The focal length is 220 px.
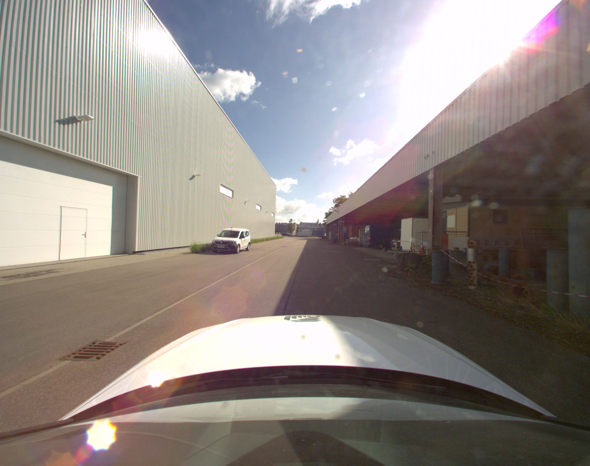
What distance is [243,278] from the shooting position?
766 cm

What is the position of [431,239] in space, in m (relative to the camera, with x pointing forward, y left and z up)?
(8.09, -4.87, -0.26)

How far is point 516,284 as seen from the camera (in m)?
4.89

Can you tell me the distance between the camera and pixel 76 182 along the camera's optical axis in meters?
9.91

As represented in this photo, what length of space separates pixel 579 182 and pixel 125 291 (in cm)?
2215

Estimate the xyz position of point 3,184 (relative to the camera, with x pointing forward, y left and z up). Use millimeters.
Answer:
(7552, 10094, 1600)

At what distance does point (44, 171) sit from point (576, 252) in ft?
52.3

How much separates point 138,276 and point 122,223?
23.1ft

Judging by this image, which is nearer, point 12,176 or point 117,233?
point 12,176

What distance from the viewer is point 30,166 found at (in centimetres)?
829

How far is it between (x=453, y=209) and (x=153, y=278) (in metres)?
12.3

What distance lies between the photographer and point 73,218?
9802 millimetres

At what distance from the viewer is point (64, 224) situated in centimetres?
943

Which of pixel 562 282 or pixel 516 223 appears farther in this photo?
pixel 516 223

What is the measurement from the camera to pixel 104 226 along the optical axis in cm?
1128

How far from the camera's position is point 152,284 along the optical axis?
21.4ft

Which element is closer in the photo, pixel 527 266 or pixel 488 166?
pixel 527 266

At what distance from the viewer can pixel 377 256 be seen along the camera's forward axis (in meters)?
14.3

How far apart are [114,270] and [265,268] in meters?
5.50

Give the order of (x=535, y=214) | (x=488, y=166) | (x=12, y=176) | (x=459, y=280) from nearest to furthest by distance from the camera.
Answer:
(x=459, y=280) → (x=12, y=176) → (x=535, y=214) → (x=488, y=166)

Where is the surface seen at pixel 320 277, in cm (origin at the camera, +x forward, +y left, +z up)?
(763, -74, -156)

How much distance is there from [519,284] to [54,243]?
15514 millimetres

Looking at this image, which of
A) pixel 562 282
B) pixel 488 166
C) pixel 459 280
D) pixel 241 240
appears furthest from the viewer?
pixel 241 240
